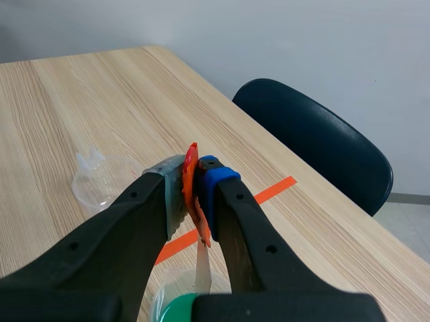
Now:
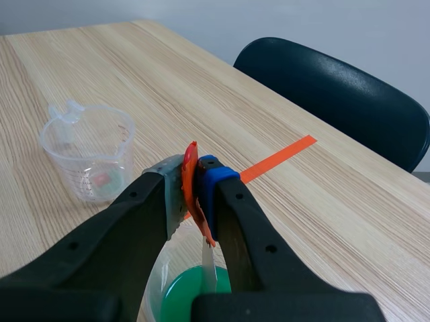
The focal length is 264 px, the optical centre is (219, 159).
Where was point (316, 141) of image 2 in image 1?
[296, 182]
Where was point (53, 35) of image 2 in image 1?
[72, 61]
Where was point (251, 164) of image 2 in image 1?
hidden
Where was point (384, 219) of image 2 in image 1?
[342, 258]
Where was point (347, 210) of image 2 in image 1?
[312, 248]
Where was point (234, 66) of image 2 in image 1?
[233, 101]
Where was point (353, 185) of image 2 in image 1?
[321, 226]
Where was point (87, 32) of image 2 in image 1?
[102, 58]
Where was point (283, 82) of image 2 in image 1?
[275, 121]
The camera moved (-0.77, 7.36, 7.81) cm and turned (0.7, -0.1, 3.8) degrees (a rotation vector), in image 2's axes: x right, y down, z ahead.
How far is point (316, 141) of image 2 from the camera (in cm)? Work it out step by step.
Same point in image 1: (296, 182)
Lens distortion: small
Without the rotation = (296, 182) rotated by (-0.7, 0.1, -3.8) degrees = (298, 180)
Shift in y = 180 - 141 = 39 px
Pixels from centre = 180 - 159 = 21 px
Depth = (focal length × move down - pixels from centre × move ahead) / shift = (264 × 7.36 - 21 × 7.81) / 39 = (1943.04 - 164.01) / 39 = 1779.03 / 39 = 45.6 cm
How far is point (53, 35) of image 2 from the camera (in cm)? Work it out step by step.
Same point in image 1: (72, 61)
Lens distortion: small
Without the rotation = (72, 61) rotated by (-0.7, 0.1, -3.8) degrees = (67, 75)
Shift in y = 75 - 35 = 40 px
Pixels from centre = 75 - 159 = -84 px
Depth = (focal length × move down - pixels from centre × move ahead) / shift = (264 × 7.36 - (-84) × 7.81) / 40 = (1943.04 - (-656.04)) / 40 = 2599.08 / 40 = 65.0 cm
